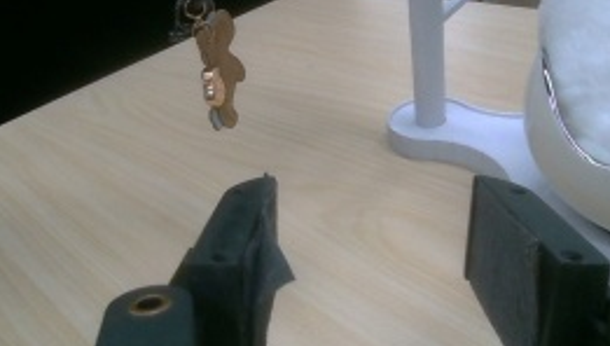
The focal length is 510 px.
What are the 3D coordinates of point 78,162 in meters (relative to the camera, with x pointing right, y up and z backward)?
(-0.174, 0.008, -0.397)

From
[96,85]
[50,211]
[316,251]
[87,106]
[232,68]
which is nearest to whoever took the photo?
[232,68]

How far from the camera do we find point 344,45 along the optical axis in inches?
19.62

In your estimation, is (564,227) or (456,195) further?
(456,195)

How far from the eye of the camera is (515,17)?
490 millimetres

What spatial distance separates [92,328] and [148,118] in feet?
0.73

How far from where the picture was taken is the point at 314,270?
26.3 cm

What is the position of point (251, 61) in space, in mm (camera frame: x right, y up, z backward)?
(-52, 109, -503)

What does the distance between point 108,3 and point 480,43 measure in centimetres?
82.0

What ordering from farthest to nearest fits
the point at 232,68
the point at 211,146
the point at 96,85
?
the point at 96,85 > the point at 211,146 > the point at 232,68

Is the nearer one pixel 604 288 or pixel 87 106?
pixel 604 288

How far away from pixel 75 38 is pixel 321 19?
63.8 centimetres

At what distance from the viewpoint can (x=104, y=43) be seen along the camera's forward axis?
1.05 metres

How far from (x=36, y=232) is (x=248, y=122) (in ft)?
0.55

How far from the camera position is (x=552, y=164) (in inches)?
8.36

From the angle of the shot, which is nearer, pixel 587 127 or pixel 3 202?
pixel 587 127

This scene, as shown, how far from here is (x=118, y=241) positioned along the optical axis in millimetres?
310

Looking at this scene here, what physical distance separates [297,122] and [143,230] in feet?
0.46

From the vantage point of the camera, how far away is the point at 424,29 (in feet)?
0.97

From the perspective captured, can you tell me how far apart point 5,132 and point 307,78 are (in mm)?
273

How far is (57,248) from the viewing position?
0.31 meters

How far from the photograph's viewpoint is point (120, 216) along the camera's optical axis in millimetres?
330

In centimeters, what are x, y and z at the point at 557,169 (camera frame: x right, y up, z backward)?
(10.7, 0.2, -21.0)
